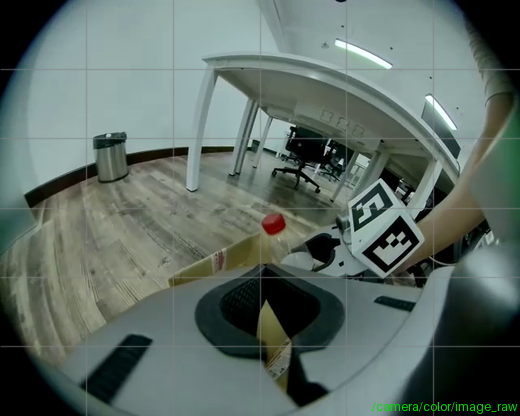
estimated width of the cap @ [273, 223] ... 1.2 inches.
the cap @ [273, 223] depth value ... 6.1 inches.
